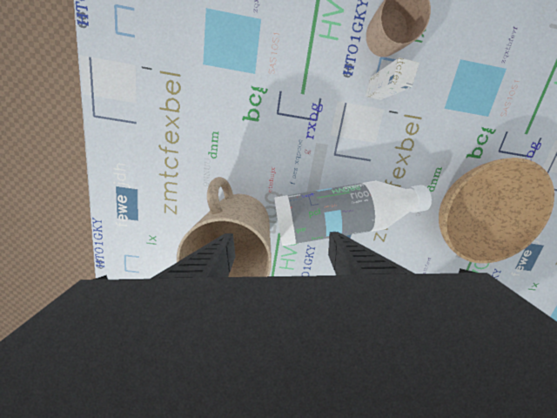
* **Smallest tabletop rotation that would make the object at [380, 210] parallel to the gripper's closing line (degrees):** 8
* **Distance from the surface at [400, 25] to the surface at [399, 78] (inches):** 3
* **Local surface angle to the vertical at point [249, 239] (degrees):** 90
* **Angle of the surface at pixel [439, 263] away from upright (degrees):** 90
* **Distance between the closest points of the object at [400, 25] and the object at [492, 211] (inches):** 6
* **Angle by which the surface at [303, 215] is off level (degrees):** 23
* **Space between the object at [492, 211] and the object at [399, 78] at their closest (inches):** 5
